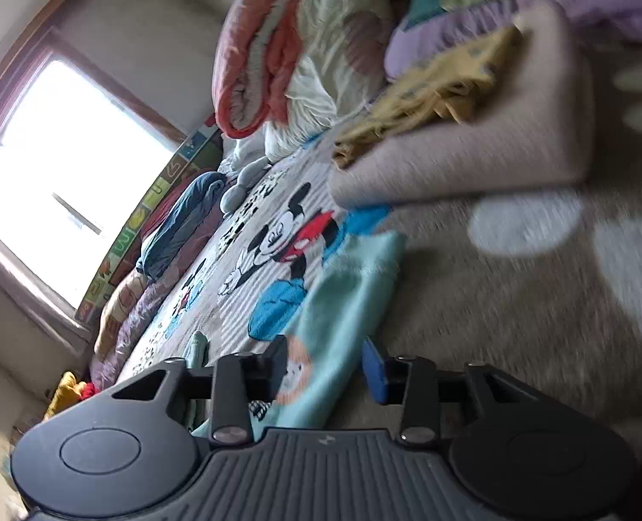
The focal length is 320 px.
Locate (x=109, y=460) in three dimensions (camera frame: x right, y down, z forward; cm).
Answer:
(-4.0, 3.7, 4.1)

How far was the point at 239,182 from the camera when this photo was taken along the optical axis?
1100 mm

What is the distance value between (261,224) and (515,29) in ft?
1.710

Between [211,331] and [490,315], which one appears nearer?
[490,315]

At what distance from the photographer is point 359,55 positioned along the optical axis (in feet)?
1.747

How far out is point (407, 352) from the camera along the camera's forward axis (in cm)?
15.8

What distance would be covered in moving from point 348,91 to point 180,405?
615 mm

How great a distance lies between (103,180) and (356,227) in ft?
6.312

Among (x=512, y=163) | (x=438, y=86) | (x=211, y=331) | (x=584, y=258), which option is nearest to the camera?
(x=584, y=258)

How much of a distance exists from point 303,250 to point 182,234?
1085 mm

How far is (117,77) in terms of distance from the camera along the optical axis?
1373mm

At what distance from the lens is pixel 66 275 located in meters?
1.563

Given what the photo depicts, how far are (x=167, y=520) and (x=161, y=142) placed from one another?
1.970m

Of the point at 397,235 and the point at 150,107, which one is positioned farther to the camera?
the point at 150,107

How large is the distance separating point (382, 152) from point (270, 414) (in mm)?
203

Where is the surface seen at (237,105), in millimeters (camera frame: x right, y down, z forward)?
(-236, -440, 811)

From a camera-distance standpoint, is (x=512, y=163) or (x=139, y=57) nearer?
(x=512, y=163)

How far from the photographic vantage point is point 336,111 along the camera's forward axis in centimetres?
60.5

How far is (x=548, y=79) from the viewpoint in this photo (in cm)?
12.4

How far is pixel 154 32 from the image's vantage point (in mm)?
1372

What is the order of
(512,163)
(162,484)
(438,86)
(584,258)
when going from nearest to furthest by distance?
(162,484)
(584,258)
(512,163)
(438,86)

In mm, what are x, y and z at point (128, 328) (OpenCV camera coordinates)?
(-907, 315, 1284)

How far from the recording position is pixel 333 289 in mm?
215
